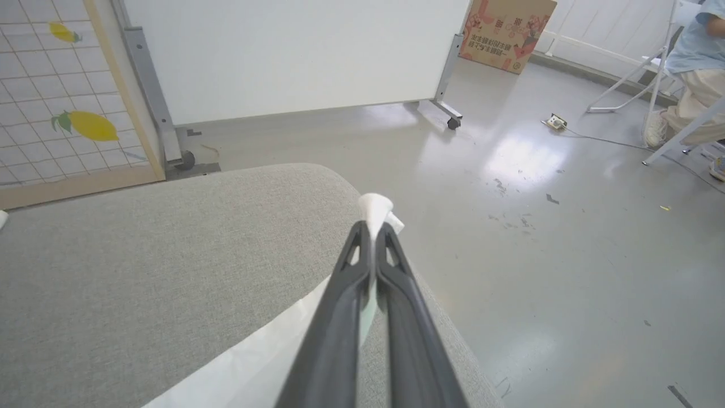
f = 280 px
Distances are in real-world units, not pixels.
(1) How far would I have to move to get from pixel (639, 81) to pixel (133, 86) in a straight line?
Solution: approx. 140.7 inches
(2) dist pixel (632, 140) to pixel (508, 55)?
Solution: approx. 42.1 inches
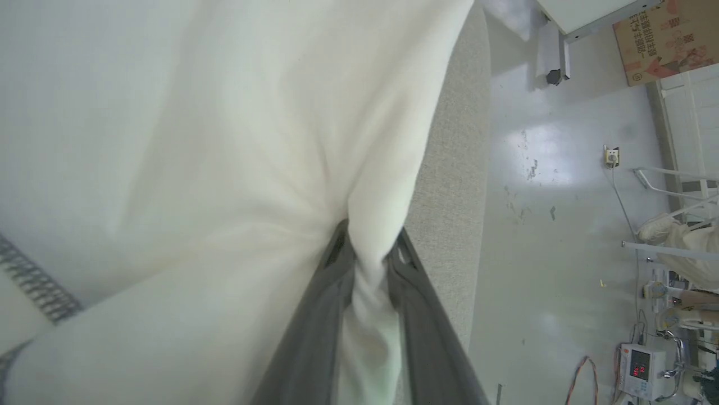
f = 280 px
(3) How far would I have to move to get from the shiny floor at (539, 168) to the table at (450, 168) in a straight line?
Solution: approx. 40.1 inches
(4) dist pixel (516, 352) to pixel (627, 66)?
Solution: approx. 84.7 inches
